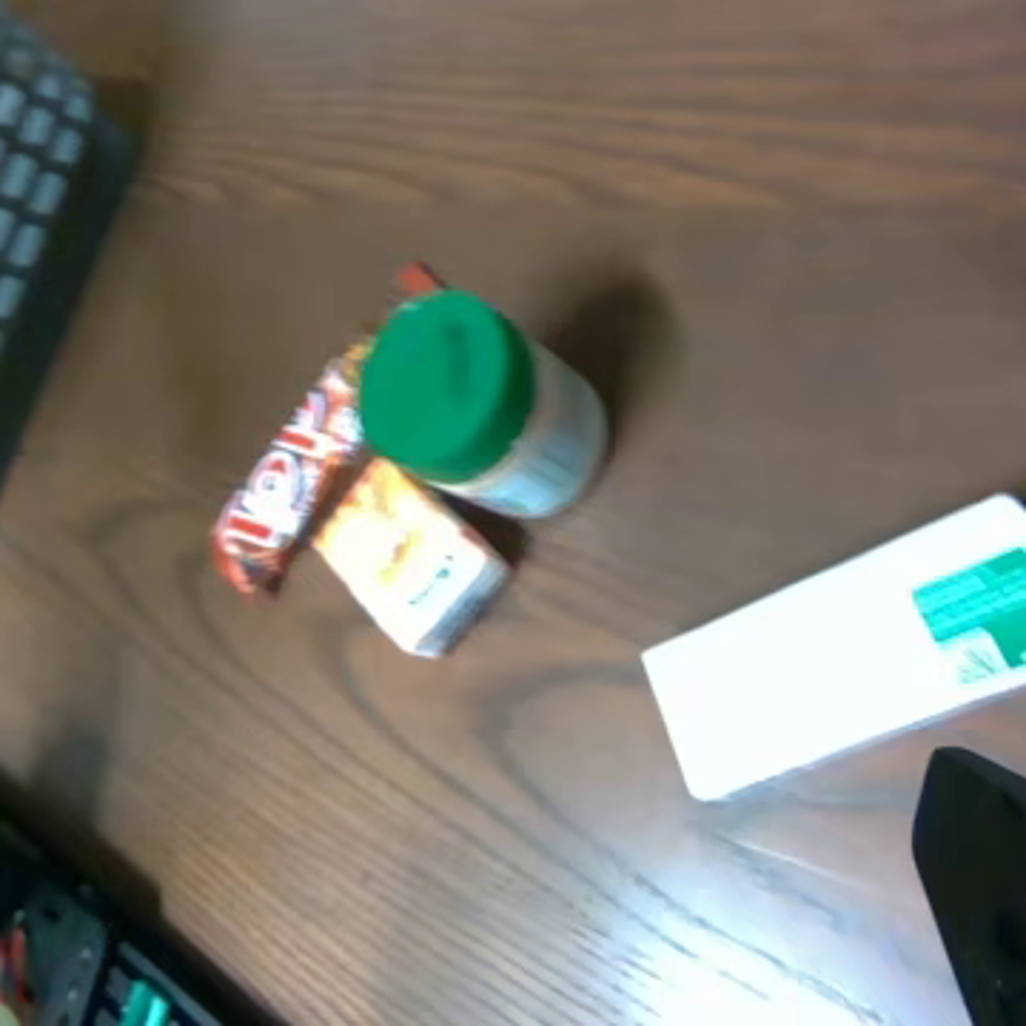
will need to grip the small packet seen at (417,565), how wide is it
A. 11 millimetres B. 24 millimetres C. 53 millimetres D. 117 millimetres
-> C
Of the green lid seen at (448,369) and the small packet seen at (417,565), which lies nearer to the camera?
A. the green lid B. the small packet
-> A
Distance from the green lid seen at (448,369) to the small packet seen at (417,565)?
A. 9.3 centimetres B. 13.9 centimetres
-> A
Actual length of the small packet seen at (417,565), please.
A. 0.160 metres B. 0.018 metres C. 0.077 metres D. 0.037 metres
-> C
